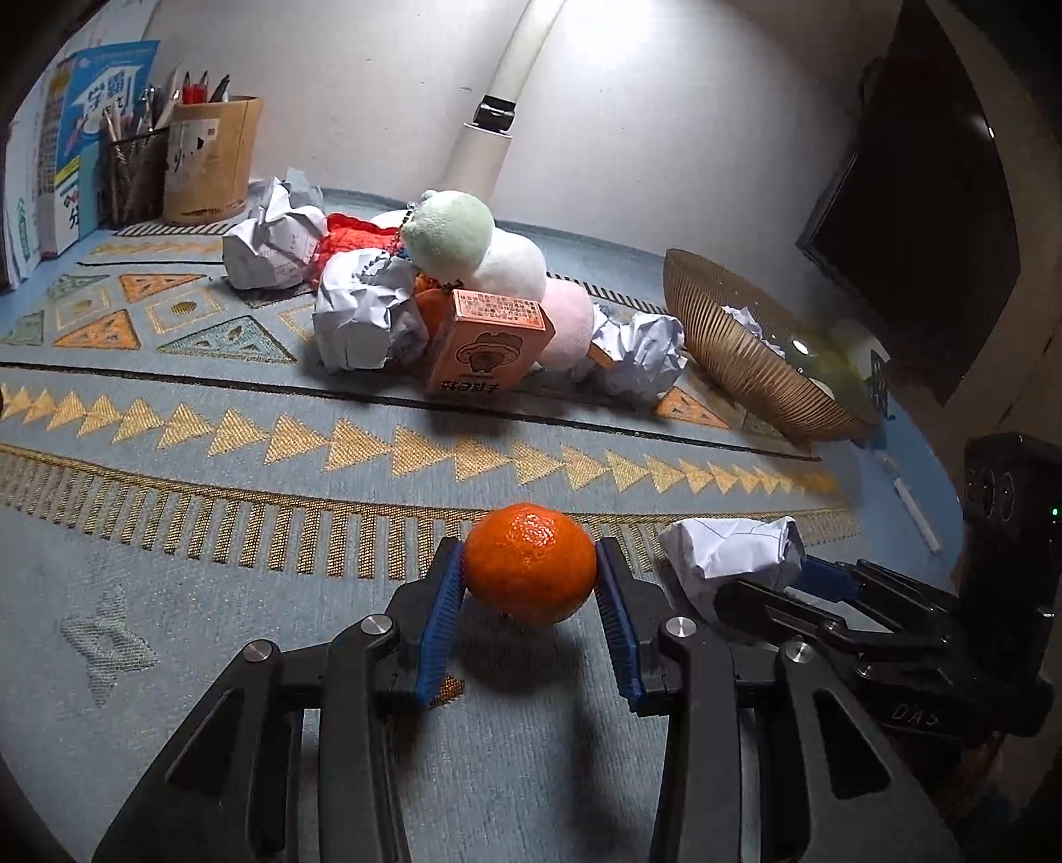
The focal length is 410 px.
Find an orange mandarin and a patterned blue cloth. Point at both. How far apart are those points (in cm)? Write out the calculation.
Orange mandarin: at (531, 571), depth ≈ 9.9 cm
Patterned blue cloth: at (200, 505), depth ≈ 11.0 cm
Gap across the image ≈ 11.9 cm
Depth gap = 11.0 - 9.9 = 1.1 cm
Straight-line distance = √(gap across the image² + depth gap²) = √(11.9² + 1.1²) = 12.0 cm
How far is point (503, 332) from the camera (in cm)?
16.2
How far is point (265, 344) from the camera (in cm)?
17.5
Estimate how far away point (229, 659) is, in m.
0.084
